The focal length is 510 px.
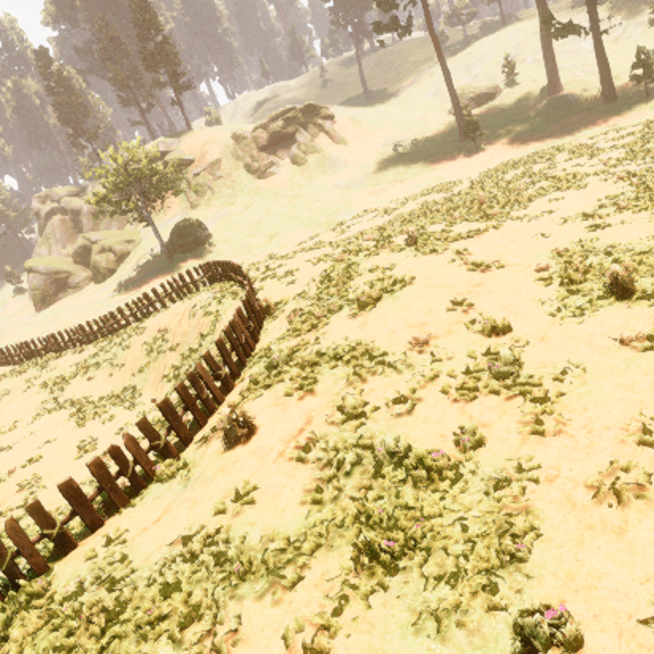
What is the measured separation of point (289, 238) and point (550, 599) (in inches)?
1461

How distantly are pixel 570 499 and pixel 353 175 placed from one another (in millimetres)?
46742

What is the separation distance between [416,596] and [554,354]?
226 inches

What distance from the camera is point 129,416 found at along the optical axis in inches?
836

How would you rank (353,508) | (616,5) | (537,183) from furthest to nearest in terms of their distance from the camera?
1. (616,5)
2. (537,183)
3. (353,508)

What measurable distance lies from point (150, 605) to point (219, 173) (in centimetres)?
5549

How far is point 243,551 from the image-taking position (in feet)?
25.9

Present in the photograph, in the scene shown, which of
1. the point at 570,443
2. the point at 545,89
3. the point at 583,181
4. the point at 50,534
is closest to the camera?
the point at 570,443

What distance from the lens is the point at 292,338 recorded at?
46.9ft

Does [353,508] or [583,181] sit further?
[583,181]

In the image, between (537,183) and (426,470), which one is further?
(537,183)

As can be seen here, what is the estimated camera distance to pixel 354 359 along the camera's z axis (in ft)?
37.6

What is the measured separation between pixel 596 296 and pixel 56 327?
128 ft

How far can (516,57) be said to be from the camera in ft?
215

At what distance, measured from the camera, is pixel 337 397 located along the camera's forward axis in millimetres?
10566

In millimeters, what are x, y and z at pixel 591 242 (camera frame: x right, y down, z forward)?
(8186, -2614, 15006)

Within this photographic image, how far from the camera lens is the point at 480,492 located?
7283 mm

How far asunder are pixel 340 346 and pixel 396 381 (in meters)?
1.95

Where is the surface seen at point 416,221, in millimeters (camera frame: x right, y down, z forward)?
(5240, -6035, 28793)

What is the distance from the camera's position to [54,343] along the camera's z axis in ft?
103

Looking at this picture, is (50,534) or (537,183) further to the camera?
(537,183)

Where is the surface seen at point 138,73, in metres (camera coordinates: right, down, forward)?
(-24.19, -33.04, 69.10)

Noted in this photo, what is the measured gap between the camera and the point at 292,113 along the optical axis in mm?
57793
